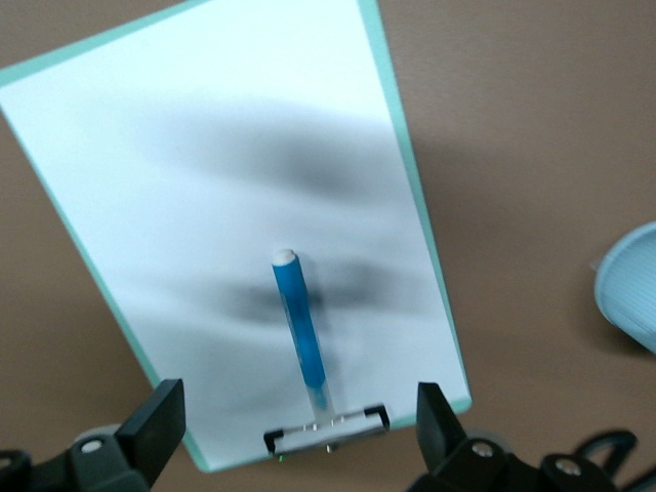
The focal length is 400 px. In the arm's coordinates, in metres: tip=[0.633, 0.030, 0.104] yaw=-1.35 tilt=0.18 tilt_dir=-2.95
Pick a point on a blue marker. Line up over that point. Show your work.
Blue marker: pixel (288, 272)
Spot straight below the gripper: (313, 289)
Offset right in the picture ≈ -0.014 m
Offset up in the picture ≈ 0.018 m
Picture right, in the arm's axes = (cos(yaw), sin(yaw)) = (cos(-1.35), sin(-1.35)) = (0.219, -0.976)
Picture up, in the arm's axes = (-sin(yaw), cos(yaw)) = (0.976, 0.219)
Move = offset right × picture right + offset up × picture up = -0.014 × (0.219, -0.976) + 0.018 × (0.976, 0.219) = (0.015, 0.018) m
Target = tip + move = (0.633, 0.030) + (0.015, 0.018) = (0.648, 0.048) m
Length of the move = √(0.015² + 0.018²) = 0.023 m
Lined up already (within 0.02 m)? 0.023 ≥ 0.02, so no
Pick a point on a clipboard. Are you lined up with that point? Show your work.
Clipboard: pixel (203, 137)
Spot straight below the gripper: (313, 289)
Offset right in the picture ≈ -0.063 m
Offset up in the picture ≈ 0.099 m
Picture right, in the arm's axes = (cos(yaw), sin(yaw)) = (cos(-1.35), sin(-1.35)) = (0.219, -0.976)
Picture up, in the arm's axes = (-sin(yaw), cos(yaw)) = (0.976, 0.219)
Move = offset right × picture right + offset up × picture up = -0.063 × (0.219, -0.976) + 0.099 × (0.976, 0.219) = (0.083, 0.083) m
Target = tip + move = (0.633, 0.030) + (0.083, 0.083) = (0.716, 0.113) m
Length of the move = √(0.083² + 0.083²) = 0.117 m
Lined up (within 0.02 m)? 0.117 ≥ 0.02, so no
